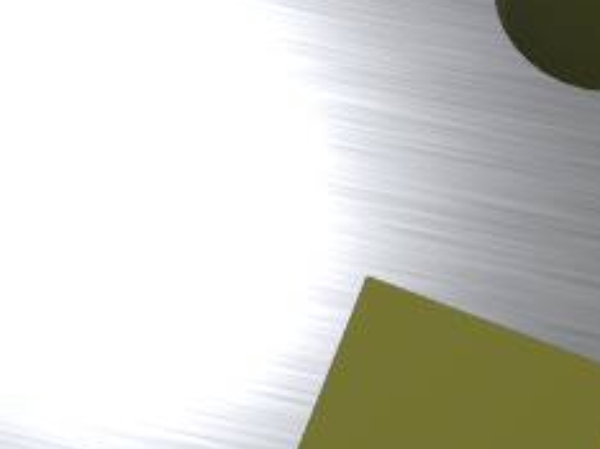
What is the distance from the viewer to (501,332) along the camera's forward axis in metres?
0.24

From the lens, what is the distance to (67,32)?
1.010 feet

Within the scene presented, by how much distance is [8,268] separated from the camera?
28.5cm

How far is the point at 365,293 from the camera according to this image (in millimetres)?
245

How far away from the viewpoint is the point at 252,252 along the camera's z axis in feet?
0.94

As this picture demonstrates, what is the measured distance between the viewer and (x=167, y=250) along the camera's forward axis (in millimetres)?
287

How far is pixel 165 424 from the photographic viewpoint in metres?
0.27

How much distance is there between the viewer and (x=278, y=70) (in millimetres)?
304
